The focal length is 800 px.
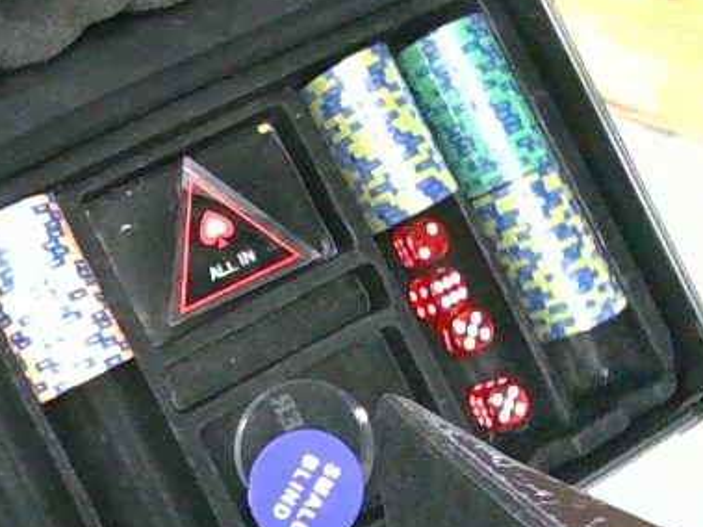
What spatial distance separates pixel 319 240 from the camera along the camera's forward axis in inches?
13.78

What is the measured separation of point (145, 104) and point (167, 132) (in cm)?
1.8

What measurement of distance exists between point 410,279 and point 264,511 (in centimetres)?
11.7

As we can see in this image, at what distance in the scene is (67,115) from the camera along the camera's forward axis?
26.7 centimetres

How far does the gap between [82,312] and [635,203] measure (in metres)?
0.23

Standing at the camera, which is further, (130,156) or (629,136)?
(629,136)

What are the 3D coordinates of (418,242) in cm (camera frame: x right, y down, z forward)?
(2.6, -0.9, 34.9)

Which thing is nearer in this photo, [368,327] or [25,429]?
[25,429]

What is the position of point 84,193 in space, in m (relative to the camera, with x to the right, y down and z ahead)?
(-0.103, -0.028, 0.300)

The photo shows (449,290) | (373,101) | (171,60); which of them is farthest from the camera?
(449,290)

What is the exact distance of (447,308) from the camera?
35.0 centimetres

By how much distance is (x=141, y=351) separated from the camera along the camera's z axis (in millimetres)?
299

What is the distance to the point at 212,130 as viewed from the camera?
1.060ft

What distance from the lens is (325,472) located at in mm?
324

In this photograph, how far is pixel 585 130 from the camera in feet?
1.20

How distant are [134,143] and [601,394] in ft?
0.74

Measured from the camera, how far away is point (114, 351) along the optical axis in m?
0.28

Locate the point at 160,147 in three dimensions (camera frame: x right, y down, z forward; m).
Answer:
(-0.076, -0.046, 0.313)

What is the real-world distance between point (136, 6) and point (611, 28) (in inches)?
9.27

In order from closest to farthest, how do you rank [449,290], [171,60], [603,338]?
[171,60]
[449,290]
[603,338]

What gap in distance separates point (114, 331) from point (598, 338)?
213 millimetres

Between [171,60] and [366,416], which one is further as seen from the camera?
[366,416]

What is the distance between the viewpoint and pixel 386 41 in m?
0.35
